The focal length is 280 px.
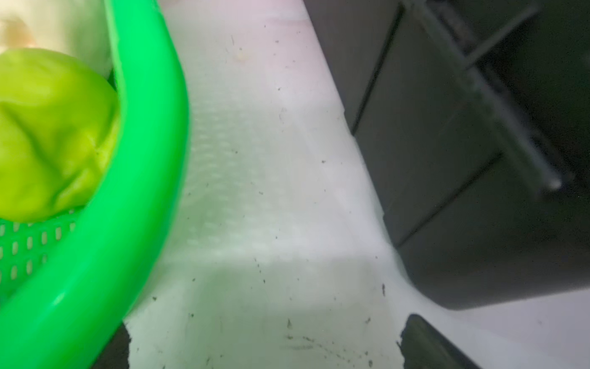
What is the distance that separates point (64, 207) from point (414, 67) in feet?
0.510

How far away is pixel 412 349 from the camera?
3.76 inches

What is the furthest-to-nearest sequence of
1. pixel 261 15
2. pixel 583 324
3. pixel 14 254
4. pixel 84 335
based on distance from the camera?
pixel 261 15 → pixel 583 324 → pixel 14 254 → pixel 84 335

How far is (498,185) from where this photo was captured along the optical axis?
0.081m

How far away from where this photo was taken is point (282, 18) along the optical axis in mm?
243

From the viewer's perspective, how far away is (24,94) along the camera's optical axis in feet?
0.318

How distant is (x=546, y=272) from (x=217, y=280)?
0.114 metres

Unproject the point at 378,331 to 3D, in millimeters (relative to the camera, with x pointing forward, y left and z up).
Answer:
(132, -35, -60)

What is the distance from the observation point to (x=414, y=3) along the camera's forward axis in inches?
3.55

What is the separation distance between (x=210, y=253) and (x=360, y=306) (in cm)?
7.3

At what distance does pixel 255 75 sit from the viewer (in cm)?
19.8

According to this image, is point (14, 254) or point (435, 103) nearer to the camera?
point (435, 103)

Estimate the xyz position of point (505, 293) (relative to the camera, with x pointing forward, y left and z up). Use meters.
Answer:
(0.098, -0.065, -0.032)

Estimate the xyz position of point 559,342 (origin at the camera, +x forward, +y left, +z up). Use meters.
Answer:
(0.144, -0.116, -0.065)

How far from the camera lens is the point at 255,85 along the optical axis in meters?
0.193

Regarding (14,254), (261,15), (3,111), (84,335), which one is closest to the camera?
(84,335)

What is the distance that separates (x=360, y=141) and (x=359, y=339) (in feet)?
0.311

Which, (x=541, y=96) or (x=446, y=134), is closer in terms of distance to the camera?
(x=541, y=96)

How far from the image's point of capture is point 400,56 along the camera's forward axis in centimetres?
11.1

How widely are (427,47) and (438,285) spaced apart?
0.084 metres

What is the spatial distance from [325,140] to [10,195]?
0.509 feet

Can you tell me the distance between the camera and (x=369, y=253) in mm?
146

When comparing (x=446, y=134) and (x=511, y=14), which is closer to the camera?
(x=511, y=14)
